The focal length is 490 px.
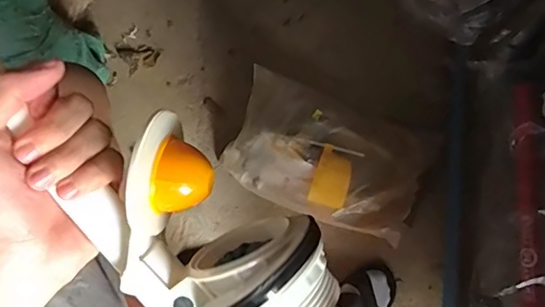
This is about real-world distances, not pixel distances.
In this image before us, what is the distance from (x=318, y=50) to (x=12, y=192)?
879 millimetres

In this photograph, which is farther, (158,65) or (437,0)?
(158,65)

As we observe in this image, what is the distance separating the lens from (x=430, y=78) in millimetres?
1019

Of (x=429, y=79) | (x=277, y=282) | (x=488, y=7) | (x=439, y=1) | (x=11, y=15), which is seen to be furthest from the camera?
(x=429, y=79)

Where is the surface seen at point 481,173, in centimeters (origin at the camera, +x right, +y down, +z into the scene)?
(34.4, 3.3, 80.6)

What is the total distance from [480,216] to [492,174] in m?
0.071

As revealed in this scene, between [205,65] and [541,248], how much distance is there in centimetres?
70.2

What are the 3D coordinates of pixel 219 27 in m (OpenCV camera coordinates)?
(-0.113, -0.270, 1.052)

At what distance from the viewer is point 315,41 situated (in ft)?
3.483

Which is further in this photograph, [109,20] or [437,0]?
[109,20]

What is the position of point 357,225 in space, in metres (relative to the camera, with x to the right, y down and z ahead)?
(0.161, 0.136, 0.922)

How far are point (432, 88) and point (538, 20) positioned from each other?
0.254 metres

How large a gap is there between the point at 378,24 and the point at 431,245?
1.540 ft

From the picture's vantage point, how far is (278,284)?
24.4cm

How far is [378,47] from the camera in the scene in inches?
41.19

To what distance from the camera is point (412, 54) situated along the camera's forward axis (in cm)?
103.0

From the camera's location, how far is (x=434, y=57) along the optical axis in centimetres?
101.6

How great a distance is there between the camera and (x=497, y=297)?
74.4 cm

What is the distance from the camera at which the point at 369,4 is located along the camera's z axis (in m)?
1.040

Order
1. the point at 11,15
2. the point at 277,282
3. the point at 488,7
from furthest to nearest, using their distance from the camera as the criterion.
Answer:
the point at 488,7, the point at 11,15, the point at 277,282

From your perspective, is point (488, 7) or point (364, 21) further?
point (364, 21)

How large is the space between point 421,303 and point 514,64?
0.477 m

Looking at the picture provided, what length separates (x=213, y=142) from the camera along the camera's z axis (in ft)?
3.315
